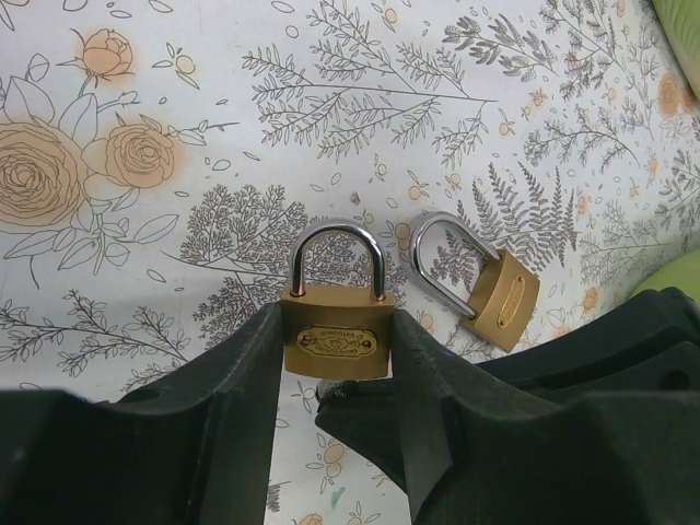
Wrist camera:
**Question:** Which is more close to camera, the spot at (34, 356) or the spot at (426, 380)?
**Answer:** The spot at (426, 380).

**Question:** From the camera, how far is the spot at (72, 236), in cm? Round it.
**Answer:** 17cm.

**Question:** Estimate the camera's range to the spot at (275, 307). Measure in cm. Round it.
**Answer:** 14cm.

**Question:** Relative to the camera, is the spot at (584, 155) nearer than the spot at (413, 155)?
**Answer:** No.

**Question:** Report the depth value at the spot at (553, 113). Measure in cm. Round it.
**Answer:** 31cm.

